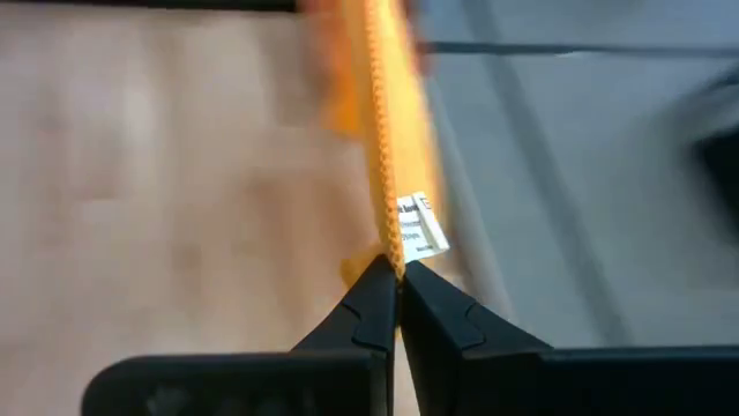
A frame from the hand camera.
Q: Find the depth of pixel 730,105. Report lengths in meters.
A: 2.46 m from the camera.
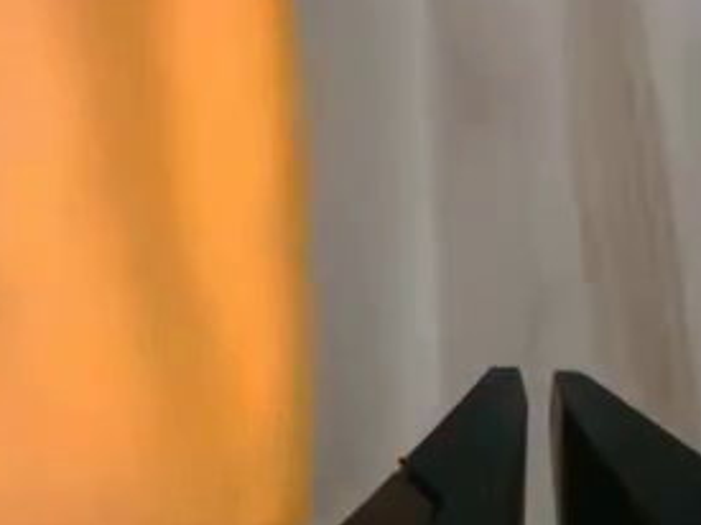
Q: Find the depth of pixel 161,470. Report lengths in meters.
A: 0.17 m from the camera.
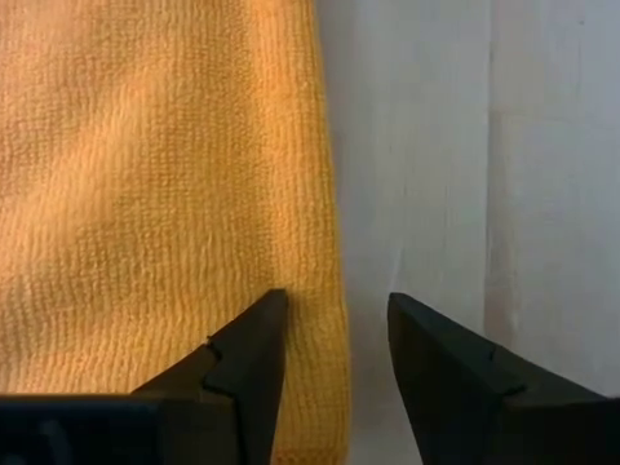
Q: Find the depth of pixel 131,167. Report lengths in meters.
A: 0.10 m from the camera.
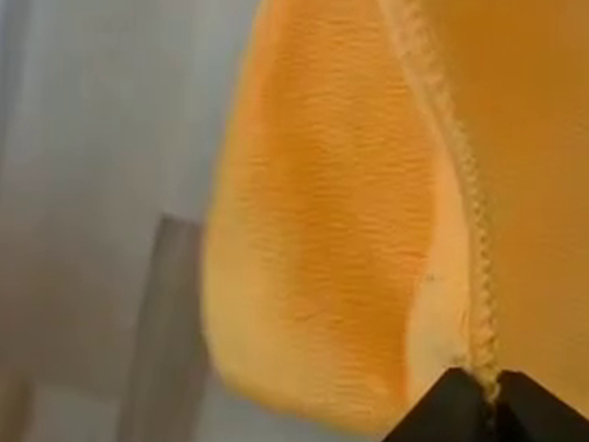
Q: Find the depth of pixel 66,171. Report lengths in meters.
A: 0.20 m from the camera.
